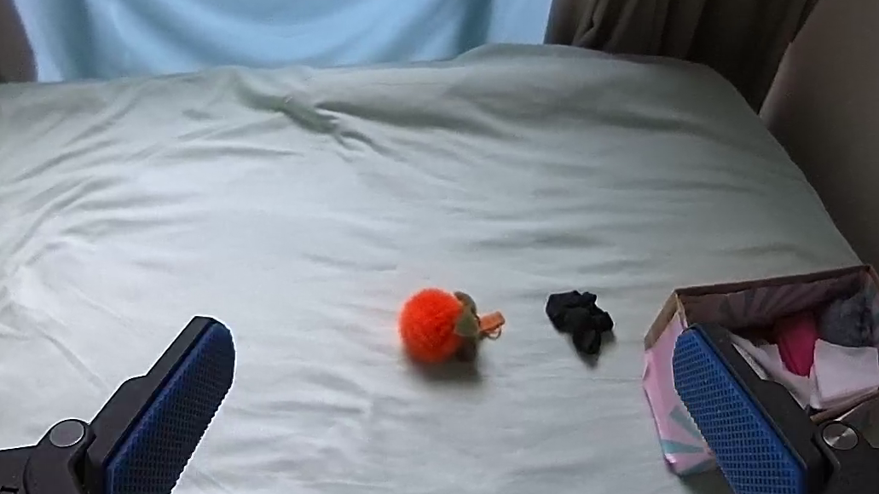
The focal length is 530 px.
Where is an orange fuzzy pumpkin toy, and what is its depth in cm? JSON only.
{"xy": [438, 324], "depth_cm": 50.1}
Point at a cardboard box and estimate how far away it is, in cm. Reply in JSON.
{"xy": [746, 305], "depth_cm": 50.9}
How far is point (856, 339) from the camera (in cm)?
45.8
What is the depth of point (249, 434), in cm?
43.8
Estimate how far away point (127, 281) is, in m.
0.54
